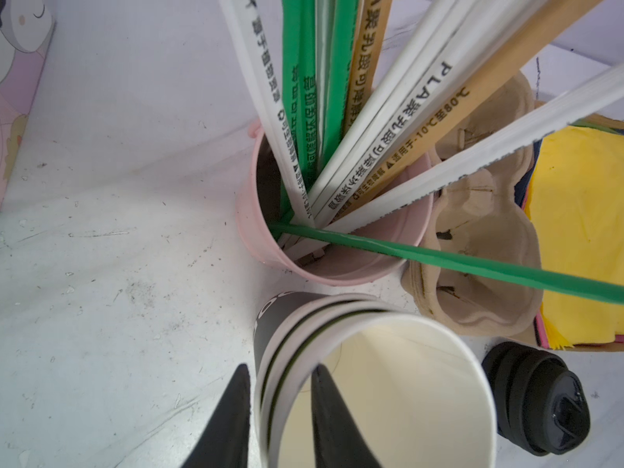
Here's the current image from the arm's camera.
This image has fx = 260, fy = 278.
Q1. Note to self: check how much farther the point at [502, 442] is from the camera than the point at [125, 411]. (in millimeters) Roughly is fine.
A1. The point at [502, 442] sits 124 mm further back.

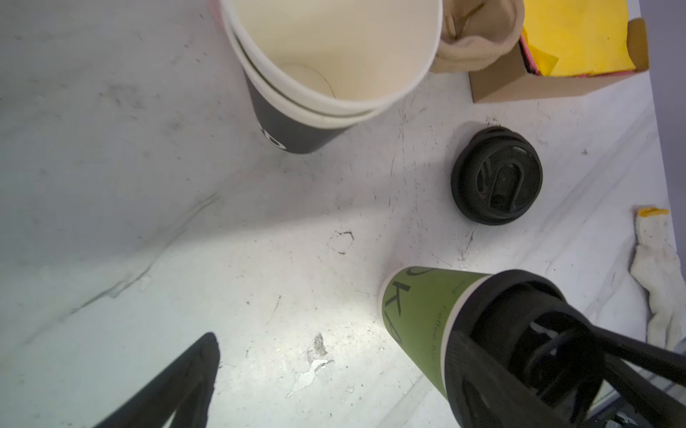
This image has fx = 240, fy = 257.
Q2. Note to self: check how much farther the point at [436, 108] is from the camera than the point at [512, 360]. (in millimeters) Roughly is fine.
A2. The point at [436, 108] sits 140 mm further back.

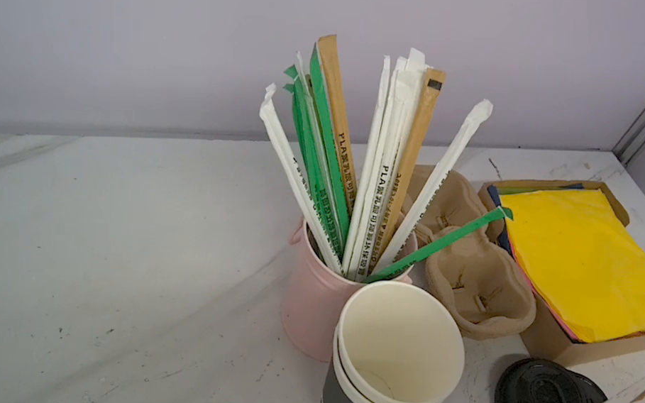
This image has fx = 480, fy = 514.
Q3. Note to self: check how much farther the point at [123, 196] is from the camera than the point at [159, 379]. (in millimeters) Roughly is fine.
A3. The point at [123, 196] sits 119 mm further back.

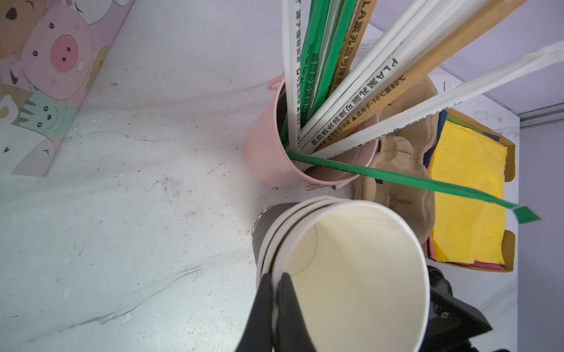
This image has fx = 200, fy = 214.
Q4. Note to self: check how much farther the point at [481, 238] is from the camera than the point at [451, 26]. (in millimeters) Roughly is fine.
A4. The point at [481, 238] sits 204 mm further back.

